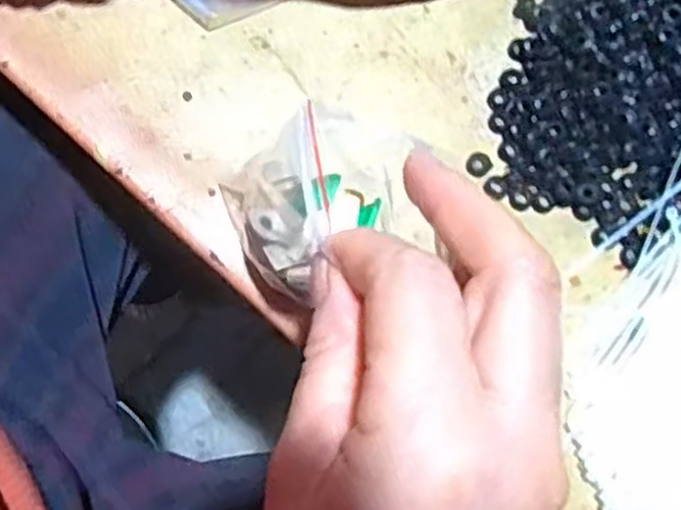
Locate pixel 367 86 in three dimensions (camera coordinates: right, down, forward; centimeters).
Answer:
(1.1, -7.4, 33.6)

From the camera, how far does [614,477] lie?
0.312m

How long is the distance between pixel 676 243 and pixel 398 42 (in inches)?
5.58

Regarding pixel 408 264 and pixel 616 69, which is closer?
pixel 408 264

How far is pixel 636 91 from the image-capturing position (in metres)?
0.331

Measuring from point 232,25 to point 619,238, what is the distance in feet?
0.610

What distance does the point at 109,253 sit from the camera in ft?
1.429

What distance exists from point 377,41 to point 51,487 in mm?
273

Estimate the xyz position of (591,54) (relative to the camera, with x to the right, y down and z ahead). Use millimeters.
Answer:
(103, -85, 331)

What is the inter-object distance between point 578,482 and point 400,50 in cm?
19.0

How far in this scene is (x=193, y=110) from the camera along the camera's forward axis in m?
0.322

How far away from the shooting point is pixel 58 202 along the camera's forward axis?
1.341ft

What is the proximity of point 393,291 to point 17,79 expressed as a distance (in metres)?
0.215

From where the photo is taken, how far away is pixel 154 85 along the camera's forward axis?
12.67 inches

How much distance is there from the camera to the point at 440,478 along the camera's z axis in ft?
0.543

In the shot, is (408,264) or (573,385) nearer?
(408,264)

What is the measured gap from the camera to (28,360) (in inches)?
16.51

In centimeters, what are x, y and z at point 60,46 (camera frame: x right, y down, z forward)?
(-12.2, -9.0, 31.8)

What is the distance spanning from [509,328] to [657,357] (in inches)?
6.54

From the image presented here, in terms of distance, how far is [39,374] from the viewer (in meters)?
0.419

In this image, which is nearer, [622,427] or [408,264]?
[408,264]
